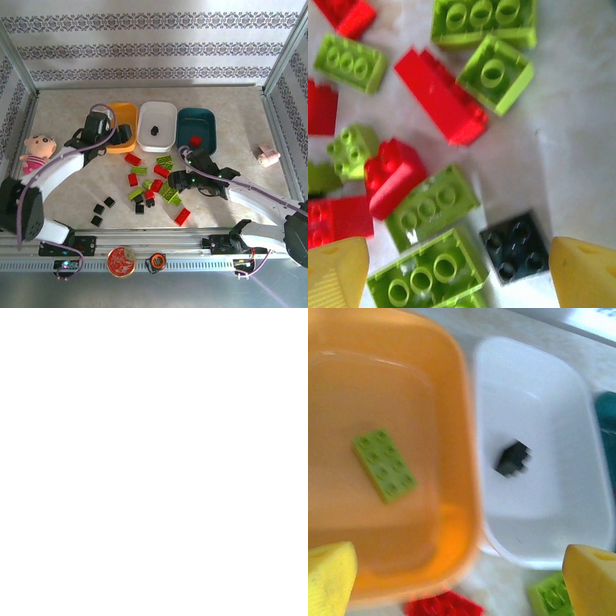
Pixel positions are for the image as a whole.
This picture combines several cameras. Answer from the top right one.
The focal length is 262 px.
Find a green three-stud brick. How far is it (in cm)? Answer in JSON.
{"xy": [428, 275], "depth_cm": 14.0}
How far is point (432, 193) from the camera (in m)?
0.167
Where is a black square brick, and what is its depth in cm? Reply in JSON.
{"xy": [516, 245], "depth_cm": 13.9}
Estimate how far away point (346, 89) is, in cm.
21.6
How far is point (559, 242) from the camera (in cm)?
8.6
